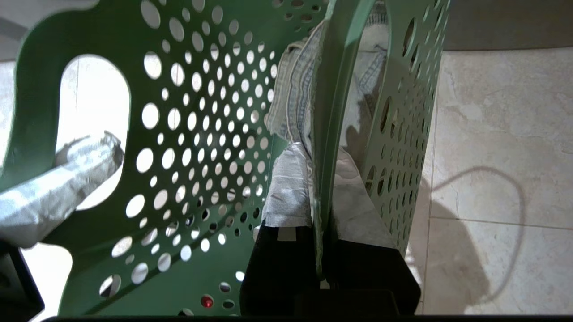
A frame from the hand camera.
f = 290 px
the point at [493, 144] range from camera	64.1 cm.
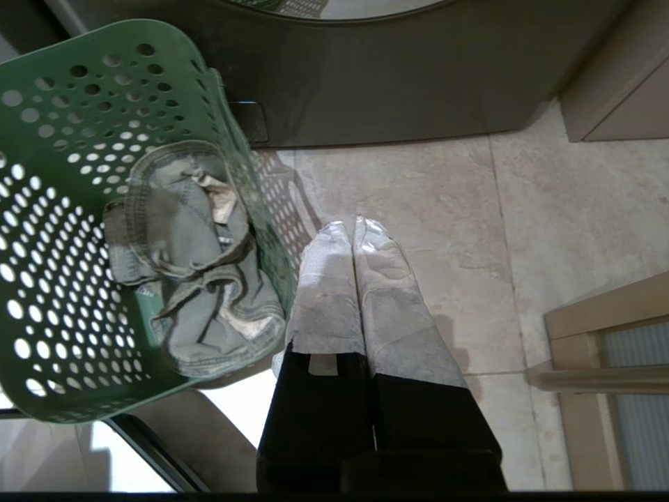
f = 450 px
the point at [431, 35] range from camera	52.0 cm.
